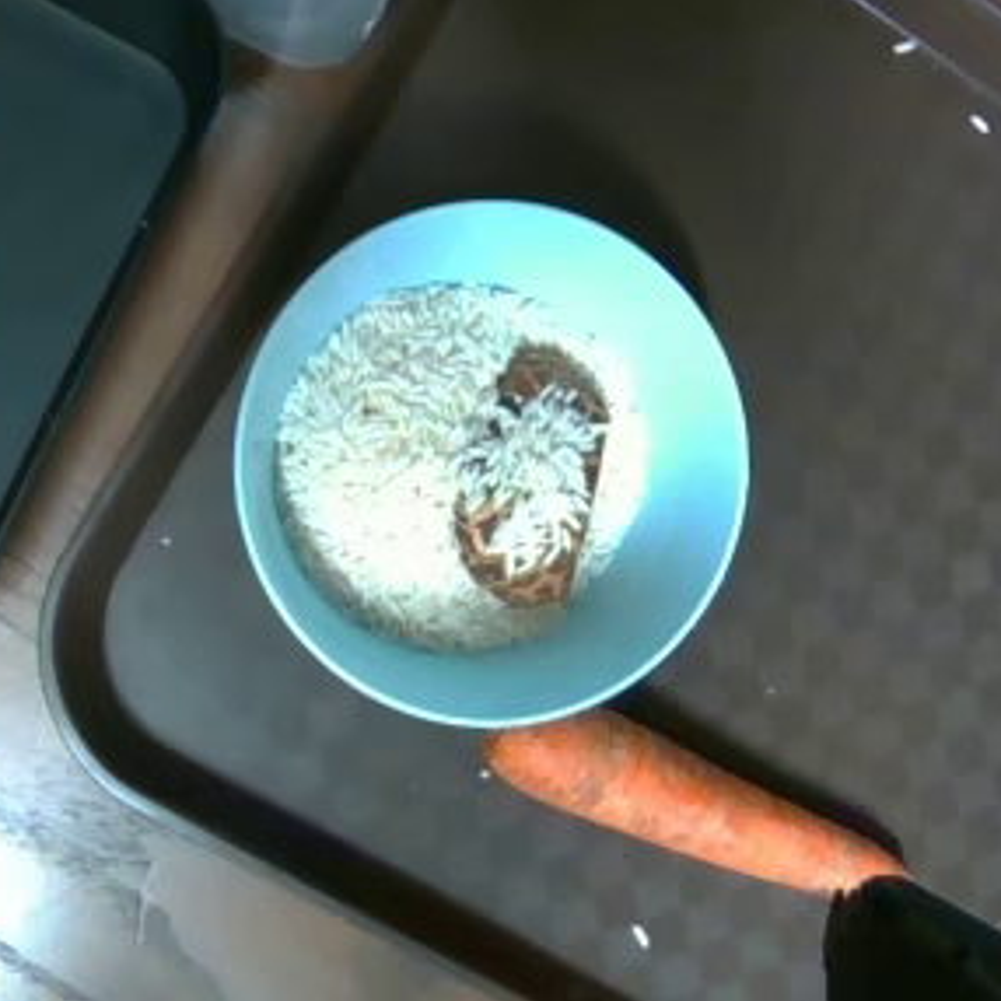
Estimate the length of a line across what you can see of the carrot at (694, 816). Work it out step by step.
Real size ≈ 2.4 cm
Opposite edges: (680, 853), (713, 769)
Size in the image = √((713 − 680)² + (853 − 769)²) = 90 px
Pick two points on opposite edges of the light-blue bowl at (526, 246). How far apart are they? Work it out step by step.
Real size ≈ 12.1 cm
Opposite edges: (309, 281), (673, 645)
Size in the image = √((673 − 309)² + (645 − 281)²) = 515 px
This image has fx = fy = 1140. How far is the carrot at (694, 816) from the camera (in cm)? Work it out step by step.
Distance from the camera = focal length × real size ÷ size in the image = 1140 × 2.4 ÷ 90 = 30.4 cm
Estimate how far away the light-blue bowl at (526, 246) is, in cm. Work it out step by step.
Distance from the camera = focal length × real size ÷ size in the image = 1140 × 12.1 ÷ 515 = 26.8 cm
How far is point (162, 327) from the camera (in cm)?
29.7
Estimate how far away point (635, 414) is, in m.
0.30
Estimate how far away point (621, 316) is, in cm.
28.3
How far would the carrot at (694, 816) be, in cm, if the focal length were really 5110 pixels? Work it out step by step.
Distance from the camera = focal length × real size ÷ size in the image = 5110 × 2.4 ÷ 90 = 136.3 cm
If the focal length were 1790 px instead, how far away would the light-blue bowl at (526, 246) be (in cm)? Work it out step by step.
Distance from the camera = focal length × real size ÷ size in the image = 1790 × 12.1 ÷ 515 = 42.1 cm
